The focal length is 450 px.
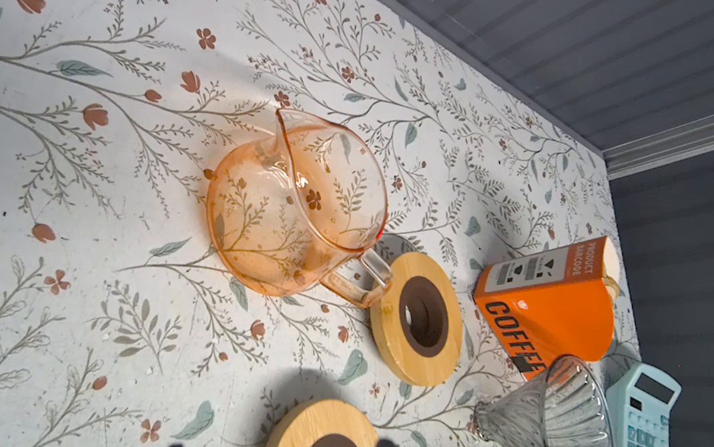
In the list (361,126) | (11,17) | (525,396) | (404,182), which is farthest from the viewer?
(404,182)

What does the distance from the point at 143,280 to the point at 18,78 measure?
0.130m

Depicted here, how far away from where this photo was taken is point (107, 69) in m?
0.263

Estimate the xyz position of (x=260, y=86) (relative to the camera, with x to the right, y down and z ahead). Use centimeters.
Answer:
(-7.9, -10.3, 34.9)

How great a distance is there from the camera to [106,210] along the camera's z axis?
0.245 meters

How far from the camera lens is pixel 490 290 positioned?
47.5 cm

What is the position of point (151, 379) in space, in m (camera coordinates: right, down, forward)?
(-0.119, 0.084, 0.244)

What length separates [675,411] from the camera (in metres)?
0.768

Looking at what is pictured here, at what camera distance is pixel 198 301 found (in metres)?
0.275

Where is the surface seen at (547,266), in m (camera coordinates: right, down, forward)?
(0.169, 0.036, 0.453)

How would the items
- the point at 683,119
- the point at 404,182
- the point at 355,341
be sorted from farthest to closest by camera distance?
the point at 683,119 → the point at 404,182 → the point at 355,341

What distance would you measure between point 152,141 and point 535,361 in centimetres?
41.6

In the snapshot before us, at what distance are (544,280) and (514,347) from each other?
86 mm

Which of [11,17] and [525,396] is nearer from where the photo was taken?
[11,17]

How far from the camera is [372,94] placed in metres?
0.446

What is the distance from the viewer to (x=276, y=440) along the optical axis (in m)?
0.268

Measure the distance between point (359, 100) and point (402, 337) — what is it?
0.205 m

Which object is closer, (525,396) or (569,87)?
(525,396)

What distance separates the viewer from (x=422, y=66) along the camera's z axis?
1.700ft

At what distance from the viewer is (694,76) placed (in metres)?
0.707

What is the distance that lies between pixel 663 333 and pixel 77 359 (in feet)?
2.781

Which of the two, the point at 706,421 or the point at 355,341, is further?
the point at 706,421

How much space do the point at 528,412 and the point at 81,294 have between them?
0.332 m
